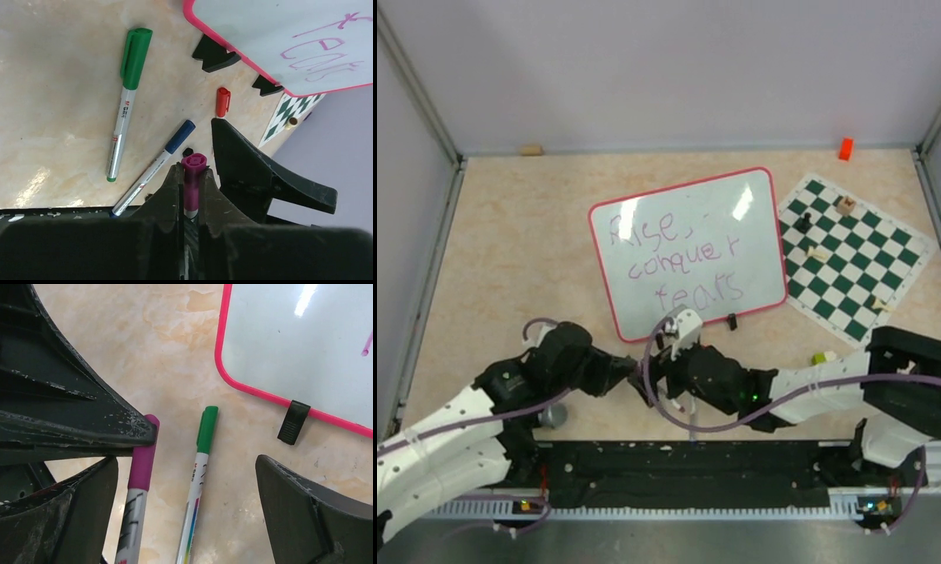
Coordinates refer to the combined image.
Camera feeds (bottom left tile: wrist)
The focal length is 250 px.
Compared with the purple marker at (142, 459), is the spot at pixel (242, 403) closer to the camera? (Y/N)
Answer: N.
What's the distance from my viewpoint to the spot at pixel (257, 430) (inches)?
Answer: 8.2 inches.
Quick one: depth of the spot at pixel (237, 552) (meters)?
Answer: 0.184 meters.
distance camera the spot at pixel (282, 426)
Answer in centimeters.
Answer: 17.8 centimeters.
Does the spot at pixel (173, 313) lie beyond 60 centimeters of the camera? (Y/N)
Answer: N.
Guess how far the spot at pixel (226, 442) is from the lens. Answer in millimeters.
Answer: 214 millimeters.
